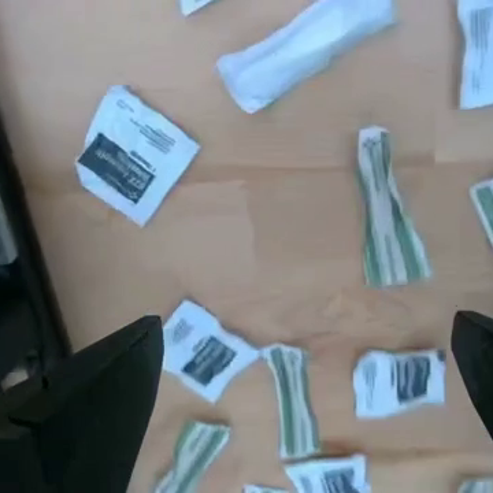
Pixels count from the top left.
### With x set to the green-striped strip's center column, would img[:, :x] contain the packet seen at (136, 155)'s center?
Yes.

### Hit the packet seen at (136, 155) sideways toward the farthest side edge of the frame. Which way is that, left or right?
Right.

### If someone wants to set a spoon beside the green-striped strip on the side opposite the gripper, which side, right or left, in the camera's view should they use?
Right.

